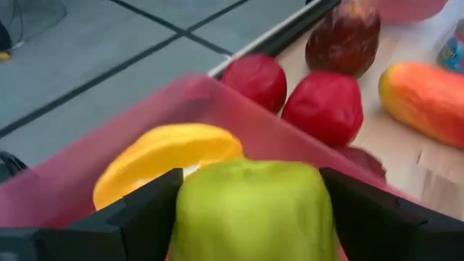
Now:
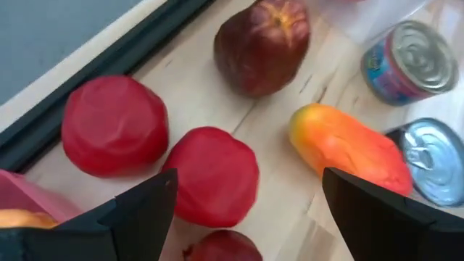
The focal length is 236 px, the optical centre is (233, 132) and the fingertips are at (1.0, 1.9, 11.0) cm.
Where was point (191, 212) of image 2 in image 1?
[315, 115]
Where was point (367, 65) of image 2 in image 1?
[443, 57]
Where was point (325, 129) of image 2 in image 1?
[414, 74]
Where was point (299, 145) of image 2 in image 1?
[391, 99]
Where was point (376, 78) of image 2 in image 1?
[458, 64]
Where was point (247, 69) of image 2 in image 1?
[334, 49]
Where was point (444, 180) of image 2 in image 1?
out of view
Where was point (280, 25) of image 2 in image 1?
[355, 11]
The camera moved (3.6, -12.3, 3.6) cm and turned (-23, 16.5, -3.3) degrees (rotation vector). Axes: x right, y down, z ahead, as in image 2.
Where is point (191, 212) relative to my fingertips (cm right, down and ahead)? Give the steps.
Same point in image 1: (315, 115)
Lens distortion: small
Corrected for the turn = (315, 115) rotated by (23, -16.5, 3.3) degrees = (252, 18)
Shift in y = 18 - 212 = -194 px
Pixels from centre = 18 - 132 = -114 px
Depth = (focal length * move down - pixels from centre * move ahead) / shift = (236 * (-12.3) - (-114) * 3.6) / (-194) = (-2902.8 - (-410.4)) / (-194) = -2492.4 / (-194) = 12.8 cm
Right of the camera = (x - centre x) * depth / focal length = (191 - 233) * 12.8 / 236 = -2.3 cm
Down from the camera = (y - centre y) * depth / focal length = (212 - 132) * 12.8 / 236 = 4.3 cm
From the fingertips = (right, down, depth) - fingertips = (-2.3, 4.3, 12.8) - (1.0, 1.9, 11.0) = (-3.3, 2.4, 1.8) cm
If I closed now, would that point be between the fingertips? no
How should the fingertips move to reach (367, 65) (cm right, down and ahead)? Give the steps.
Same point in image 1: (443, 57)
Lens distortion: small
Corrected for the turn = (443, 57) rotated by (23, -16.5, 3.3) degrees = (378, -27)
Shift in y = -27 - 65 = -92 px
Pixels from centre = -27 - 132 = -159 px
Depth = (focal length * move down - pixels from centre * move ahead) / shift = (236 * (-12.3) - (-159) * 3.6) / (-92) = (-2902.8 - (-572.4)) / (-92) = -2330.4 / (-92) = 25.3 cm
Right of the camera ≈ 14.6 cm
Down from the camera ≈ -7.3 cm
From the fingertips = (right, down, depth) - fingertips = (14.6, -7.3, 25.3) - (1.0, 1.9, 11.0) = (13.6, -9.2, 14.3) cm
If I closed now, would that point be between the fingertips? no
